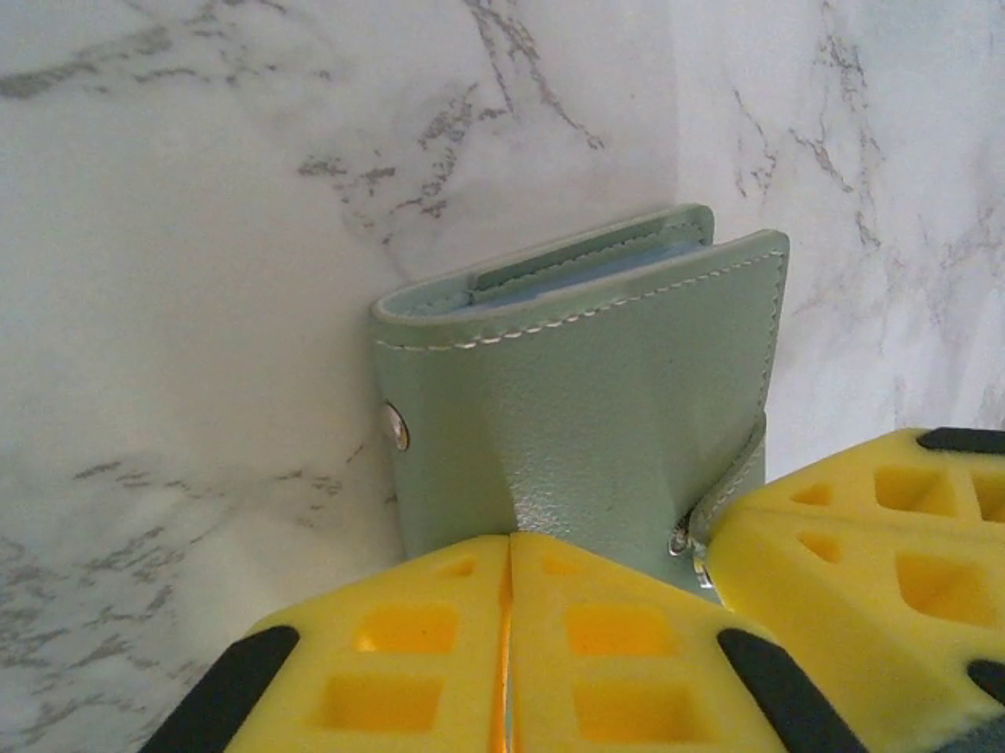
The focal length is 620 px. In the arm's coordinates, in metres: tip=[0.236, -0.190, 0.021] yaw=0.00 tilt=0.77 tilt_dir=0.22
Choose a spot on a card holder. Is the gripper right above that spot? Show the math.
Card holder: pixel (581, 408)
Going straight down, the gripper lands at: (454, 528)
Offset right in the picture ≈ 0.008 m
Offset up in the picture ≈ 0.026 m
Picture right, in the arm's axes = (cos(yaw), sin(yaw)) = (cos(0.00), sin(0.00)) = (1.000, 0.000)
Picture up, in the arm's axes = (-sin(yaw), cos(yaw)) = (0.000, 1.000)
Move = offset right × picture right + offset up × picture up = 0.008 × (1.000, 0.000) + 0.026 × (0.000, 1.000) = (0.008, 0.026) m
Goal = tip + move = (0.236, -0.190) + (0.008, 0.026) = (0.244, -0.164) m
Length of the move = √(0.008² + 0.026²) = 0.027 m
Lined up (within 0.02 m)? 0.027 ≥ 0.02, so no
